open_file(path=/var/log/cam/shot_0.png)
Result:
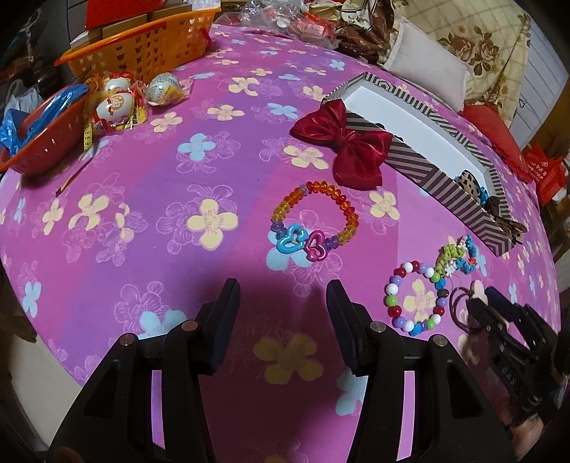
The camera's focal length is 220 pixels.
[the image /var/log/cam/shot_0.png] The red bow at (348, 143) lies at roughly 20 cm from the camera.
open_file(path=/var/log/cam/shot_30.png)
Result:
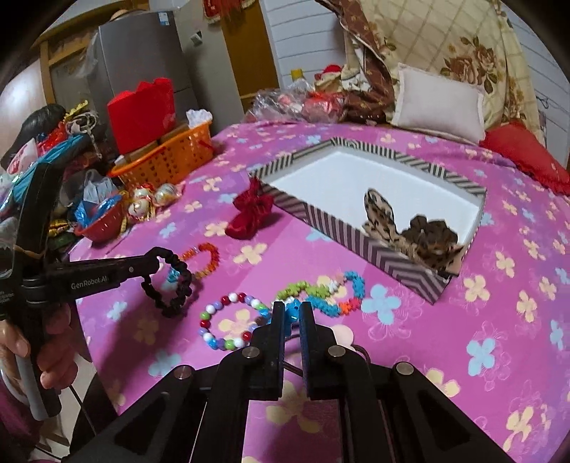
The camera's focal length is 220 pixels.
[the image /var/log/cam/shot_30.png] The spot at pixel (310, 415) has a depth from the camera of 13 cm.
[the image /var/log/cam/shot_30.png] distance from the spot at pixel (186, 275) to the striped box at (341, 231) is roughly 17 cm
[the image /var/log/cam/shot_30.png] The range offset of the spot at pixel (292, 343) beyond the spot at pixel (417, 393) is 13 cm.
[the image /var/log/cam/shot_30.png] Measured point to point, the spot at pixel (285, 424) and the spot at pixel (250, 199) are 27 cm apart.
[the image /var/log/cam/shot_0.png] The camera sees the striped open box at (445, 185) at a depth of 20 cm.
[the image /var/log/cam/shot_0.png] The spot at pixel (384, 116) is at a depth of 29 cm.
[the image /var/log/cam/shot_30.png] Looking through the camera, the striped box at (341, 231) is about 23 cm away.
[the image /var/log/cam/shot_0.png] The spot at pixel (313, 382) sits 12 cm from the camera.
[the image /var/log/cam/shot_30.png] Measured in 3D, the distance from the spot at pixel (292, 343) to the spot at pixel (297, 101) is 102 cm.
